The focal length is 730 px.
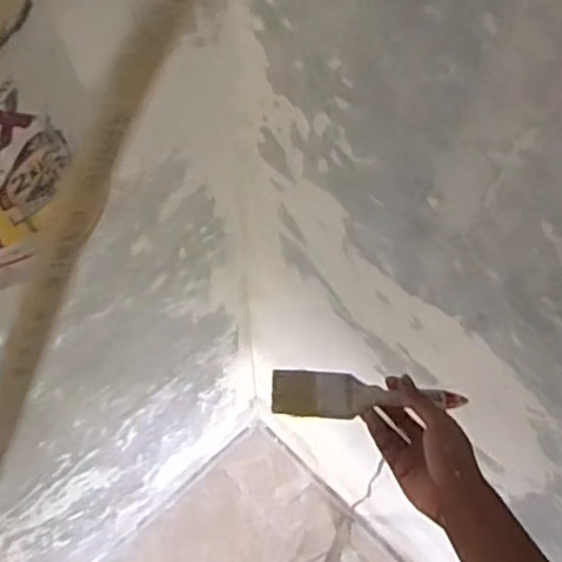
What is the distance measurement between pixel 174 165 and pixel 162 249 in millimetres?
207

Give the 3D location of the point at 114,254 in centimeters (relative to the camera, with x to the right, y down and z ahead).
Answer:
(-22.5, -3.7, 99.4)

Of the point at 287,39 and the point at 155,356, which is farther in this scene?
the point at 155,356

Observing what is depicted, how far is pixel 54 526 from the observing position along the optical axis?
5.548 ft

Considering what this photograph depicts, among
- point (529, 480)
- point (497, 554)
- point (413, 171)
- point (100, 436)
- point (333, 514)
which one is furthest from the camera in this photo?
point (333, 514)

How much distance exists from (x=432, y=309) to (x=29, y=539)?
46.48 inches

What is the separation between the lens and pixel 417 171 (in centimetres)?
70.8

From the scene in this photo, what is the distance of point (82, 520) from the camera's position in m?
1.836

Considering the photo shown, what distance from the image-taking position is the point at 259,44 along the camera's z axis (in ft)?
2.507

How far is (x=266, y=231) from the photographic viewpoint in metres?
1.127

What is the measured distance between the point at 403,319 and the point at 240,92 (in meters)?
0.361

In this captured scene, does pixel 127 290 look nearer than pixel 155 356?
Yes

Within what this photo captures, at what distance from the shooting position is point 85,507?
5.802 feet

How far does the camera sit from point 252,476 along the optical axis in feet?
7.828

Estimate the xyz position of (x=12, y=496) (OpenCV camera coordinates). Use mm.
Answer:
(-503, 403, 1389)

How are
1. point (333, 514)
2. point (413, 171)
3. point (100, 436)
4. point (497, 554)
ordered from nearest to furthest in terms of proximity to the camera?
point (497, 554), point (413, 171), point (100, 436), point (333, 514)

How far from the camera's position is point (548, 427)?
2.814 ft

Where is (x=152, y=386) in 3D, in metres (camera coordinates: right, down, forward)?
(-0.260, 0.212, 1.490)

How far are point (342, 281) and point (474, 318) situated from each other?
10.44 inches

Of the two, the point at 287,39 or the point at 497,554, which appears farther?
the point at 287,39

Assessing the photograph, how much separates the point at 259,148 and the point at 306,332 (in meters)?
0.485

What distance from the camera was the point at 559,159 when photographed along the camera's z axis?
1.812 feet

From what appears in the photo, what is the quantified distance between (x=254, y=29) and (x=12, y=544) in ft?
4.209
